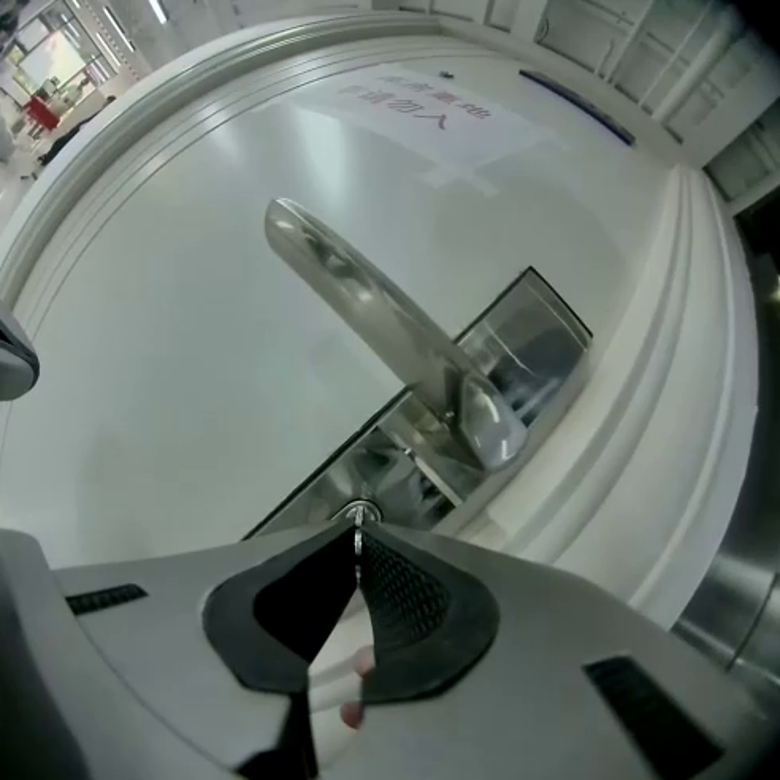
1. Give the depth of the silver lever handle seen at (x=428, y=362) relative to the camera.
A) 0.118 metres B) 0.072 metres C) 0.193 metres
B)
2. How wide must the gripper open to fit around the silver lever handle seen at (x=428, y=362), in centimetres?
2.0 centimetres
